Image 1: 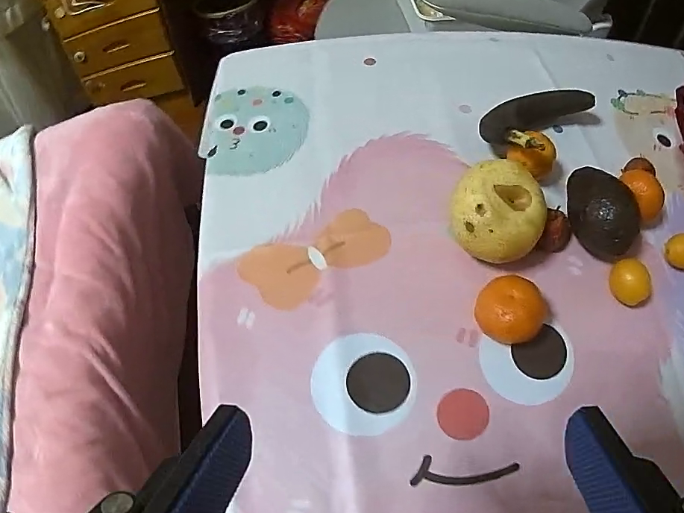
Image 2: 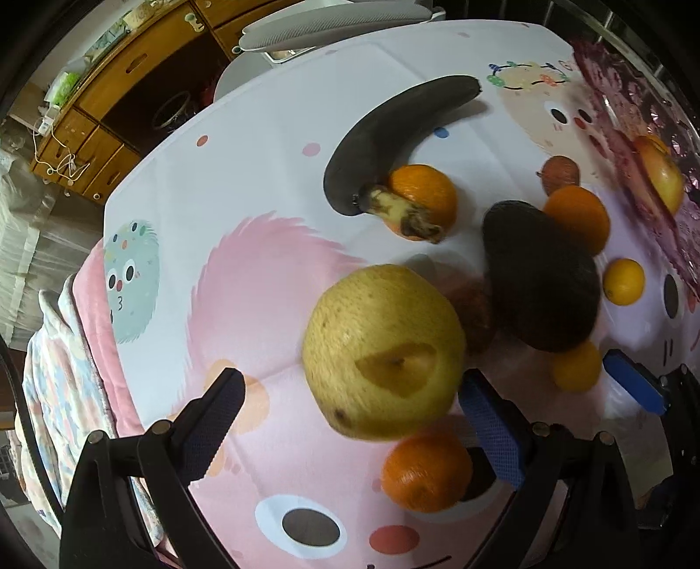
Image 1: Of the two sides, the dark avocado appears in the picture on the right.
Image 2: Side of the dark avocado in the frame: right.
